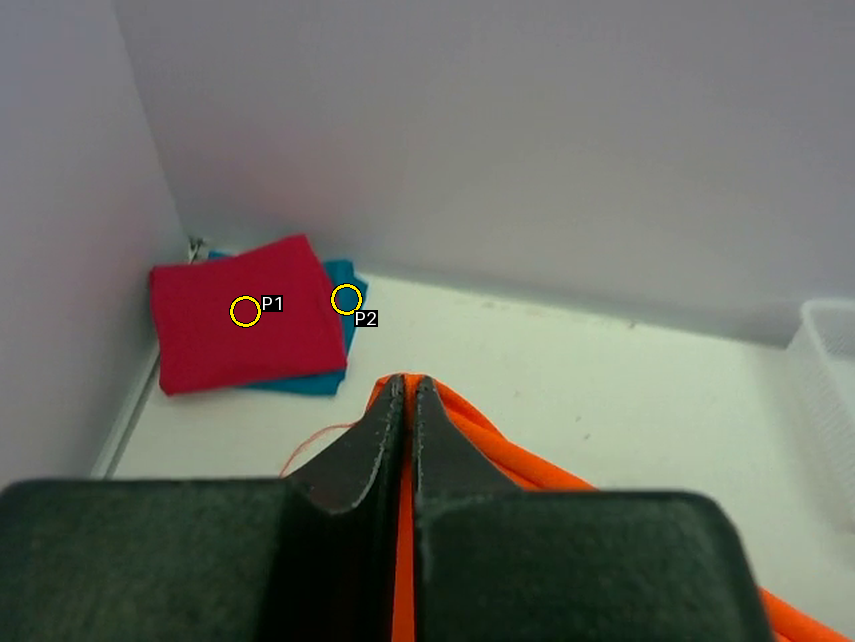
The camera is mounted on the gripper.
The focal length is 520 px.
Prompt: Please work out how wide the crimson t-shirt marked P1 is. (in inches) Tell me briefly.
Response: Around 8.9in across.

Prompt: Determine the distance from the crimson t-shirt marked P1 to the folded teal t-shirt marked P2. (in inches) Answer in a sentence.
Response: I get 5.6in.

